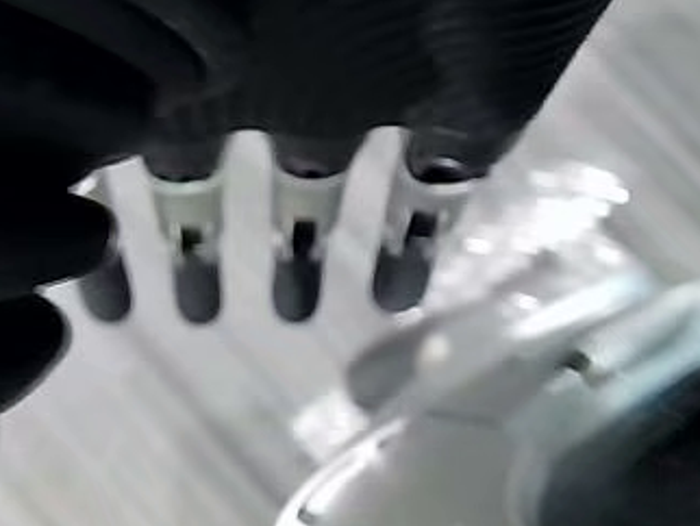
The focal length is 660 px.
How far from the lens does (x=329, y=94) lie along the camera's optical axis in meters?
0.091

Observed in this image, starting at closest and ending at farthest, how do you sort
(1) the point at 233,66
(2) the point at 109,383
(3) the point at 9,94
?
(3) the point at 9,94 < (1) the point at 233,66 < (2) the point at 109,383

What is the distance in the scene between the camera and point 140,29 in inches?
2.26

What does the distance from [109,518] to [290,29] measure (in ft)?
1.887

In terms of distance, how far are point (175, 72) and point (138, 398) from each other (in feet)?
1.786

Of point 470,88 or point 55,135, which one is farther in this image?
point 470,88

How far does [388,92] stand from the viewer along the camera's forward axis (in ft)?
0.310

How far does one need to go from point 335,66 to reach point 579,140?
538mm

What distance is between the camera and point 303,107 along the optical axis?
0.308 feet

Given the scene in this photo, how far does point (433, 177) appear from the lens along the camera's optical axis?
139mm

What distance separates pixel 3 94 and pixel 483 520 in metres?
0.166

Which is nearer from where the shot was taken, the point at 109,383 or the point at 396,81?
the point at 396,81

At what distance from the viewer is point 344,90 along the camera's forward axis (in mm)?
91

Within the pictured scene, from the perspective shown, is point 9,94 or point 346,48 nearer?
point 9,94

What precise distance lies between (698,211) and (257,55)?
572 millimetres

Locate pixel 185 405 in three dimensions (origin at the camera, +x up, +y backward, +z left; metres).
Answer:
(-0.126, -0.565, 0.144)

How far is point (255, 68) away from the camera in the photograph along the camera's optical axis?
8.1cm

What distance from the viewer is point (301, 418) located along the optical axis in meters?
0.564

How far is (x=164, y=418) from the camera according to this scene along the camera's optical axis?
0.562 metres

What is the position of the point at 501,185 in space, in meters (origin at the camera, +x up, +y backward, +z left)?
(0.058, -0.591, -0.117)

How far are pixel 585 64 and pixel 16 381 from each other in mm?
591

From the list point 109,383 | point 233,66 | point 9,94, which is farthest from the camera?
point 109,383

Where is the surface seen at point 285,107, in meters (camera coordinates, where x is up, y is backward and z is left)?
(0.020, -0.093, 0.009)
